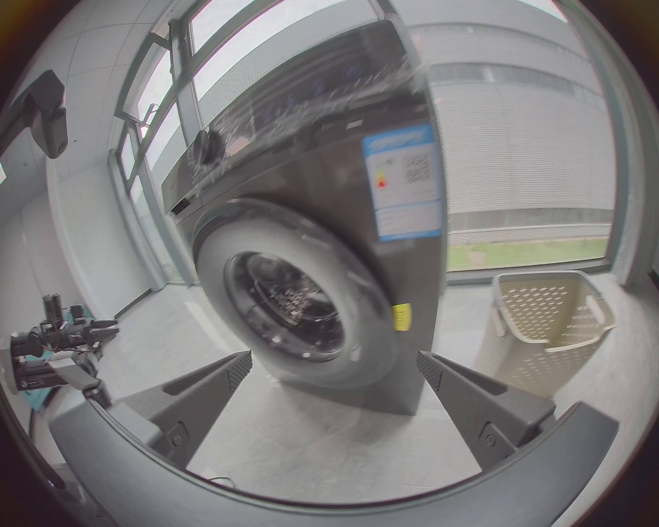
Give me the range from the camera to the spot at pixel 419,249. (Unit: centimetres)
18.7

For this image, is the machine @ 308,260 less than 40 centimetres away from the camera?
yes

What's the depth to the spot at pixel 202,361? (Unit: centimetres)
86.5

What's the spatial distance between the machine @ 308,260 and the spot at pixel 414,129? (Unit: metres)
0.206

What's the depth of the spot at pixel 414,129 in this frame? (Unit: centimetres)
13.0

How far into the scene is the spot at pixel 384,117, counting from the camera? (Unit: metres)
0.133

